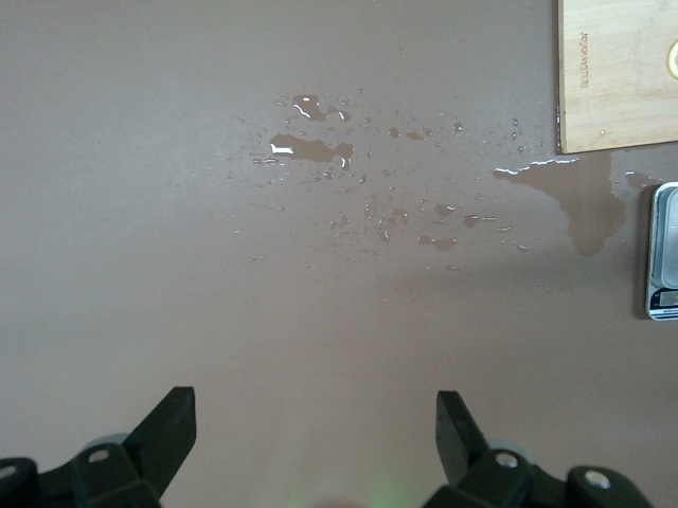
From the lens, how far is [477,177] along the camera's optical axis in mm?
587

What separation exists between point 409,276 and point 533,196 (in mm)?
213

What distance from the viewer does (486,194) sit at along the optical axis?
59.2 cm

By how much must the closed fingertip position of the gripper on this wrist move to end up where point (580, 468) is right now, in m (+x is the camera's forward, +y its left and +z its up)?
(-0.058, -0.072, 0.007)

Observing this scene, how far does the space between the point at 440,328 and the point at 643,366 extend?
1.088ft

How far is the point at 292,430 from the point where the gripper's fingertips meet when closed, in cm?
54.9

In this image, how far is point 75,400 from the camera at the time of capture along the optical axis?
653 millimetres

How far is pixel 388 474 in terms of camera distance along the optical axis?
26.72 inches

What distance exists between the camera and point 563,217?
0.60m

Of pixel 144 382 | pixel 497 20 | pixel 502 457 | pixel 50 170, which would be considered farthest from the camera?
pixel 144 382

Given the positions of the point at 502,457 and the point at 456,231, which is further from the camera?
the point at 456,231

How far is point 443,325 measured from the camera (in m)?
0.63

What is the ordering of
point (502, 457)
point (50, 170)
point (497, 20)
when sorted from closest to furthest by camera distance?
point (502, 457) < point (497, 20) < point (50, 170)

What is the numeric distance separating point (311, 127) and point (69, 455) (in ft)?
2.16

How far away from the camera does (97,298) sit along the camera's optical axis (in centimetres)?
62.2

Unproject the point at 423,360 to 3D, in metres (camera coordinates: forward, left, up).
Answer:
(0.641, -0.126, -0.159)

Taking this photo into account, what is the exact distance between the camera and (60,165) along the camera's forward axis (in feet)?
1.91

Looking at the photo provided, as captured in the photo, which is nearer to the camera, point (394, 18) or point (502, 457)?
point (502, 457)

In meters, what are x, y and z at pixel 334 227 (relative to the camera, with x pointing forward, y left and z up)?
(0.601, 0.012, 0.046)

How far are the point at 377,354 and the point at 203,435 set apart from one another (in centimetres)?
31.5

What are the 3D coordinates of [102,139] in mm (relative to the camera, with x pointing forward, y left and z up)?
(577, 340, 169)

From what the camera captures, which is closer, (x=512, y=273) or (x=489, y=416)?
(x=512, y=273)

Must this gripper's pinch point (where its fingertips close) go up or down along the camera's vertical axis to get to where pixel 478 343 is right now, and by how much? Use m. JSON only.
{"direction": "down", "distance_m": 0.070}

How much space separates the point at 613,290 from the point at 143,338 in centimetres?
72.6

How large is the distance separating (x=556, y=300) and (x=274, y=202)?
449mm

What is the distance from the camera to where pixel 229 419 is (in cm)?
66.0

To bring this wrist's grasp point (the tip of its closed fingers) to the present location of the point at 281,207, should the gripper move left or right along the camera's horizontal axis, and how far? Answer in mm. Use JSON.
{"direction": "left", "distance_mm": 78}
